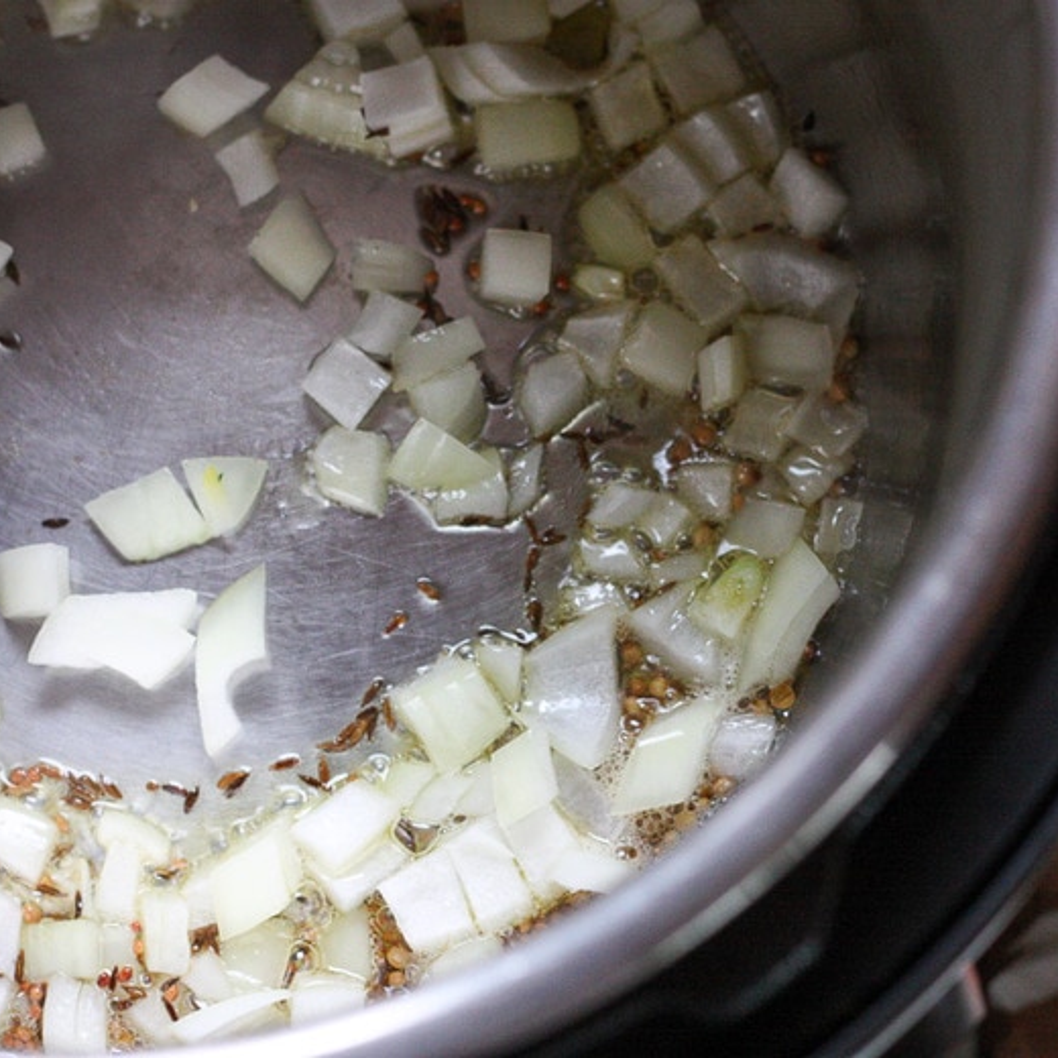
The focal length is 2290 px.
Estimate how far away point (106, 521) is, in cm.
36.2
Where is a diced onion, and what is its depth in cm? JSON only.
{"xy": [230, 654], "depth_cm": 35.9}
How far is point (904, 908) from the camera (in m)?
0.281
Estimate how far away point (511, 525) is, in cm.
35.9
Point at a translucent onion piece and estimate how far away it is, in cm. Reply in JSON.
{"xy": [574, 688], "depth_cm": 34.7}
